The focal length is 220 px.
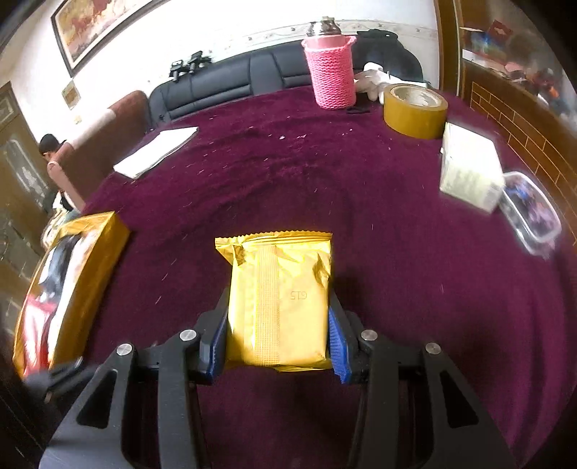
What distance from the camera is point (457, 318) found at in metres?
0.118

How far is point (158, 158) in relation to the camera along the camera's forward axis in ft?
1.267

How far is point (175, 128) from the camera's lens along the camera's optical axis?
0.504 meters

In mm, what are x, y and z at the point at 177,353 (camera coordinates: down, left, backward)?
(41, 35, -65)

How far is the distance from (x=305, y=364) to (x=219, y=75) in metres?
1.484

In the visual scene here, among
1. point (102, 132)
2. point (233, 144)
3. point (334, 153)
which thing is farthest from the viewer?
point (102, 132)

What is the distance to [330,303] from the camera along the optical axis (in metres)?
0.099

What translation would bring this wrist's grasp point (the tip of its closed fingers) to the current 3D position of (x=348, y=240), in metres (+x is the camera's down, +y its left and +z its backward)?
(-0.034, -0.060, -0.055)

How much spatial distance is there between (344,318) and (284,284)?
0.032 meters

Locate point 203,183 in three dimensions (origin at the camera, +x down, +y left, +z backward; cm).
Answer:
(-7.5, 10.2, -29.1)

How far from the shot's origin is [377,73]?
12.10 inches

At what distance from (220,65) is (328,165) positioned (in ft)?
4.446

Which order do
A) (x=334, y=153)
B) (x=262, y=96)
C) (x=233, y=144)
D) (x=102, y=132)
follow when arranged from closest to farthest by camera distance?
1. (x=334, y=153)
2. (x=233, y=144)
3. (x=262, y=96)
4. (x=102, y=132)

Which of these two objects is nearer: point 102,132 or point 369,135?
point 369,135

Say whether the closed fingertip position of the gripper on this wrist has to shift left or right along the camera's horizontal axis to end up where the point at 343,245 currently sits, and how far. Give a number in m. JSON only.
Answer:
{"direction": "right", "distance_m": 0.055}

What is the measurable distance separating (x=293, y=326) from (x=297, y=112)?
391 millimetres

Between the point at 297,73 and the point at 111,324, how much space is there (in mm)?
1369

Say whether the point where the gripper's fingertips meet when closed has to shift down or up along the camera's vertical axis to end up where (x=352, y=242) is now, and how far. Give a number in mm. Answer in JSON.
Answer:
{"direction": "up", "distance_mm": 32}

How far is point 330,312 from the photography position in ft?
0.310

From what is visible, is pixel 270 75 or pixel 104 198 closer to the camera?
pixel 104 198

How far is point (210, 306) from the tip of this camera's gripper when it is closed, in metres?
0.076

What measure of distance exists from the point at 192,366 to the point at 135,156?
56.6 centimetres

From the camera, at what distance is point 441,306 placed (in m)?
0.127

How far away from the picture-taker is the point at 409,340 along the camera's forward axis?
0.401 ft

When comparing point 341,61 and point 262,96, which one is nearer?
point 341,61

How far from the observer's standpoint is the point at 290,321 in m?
0.093

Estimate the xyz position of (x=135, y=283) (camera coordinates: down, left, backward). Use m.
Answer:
(0.052, 0.160, -0.211)
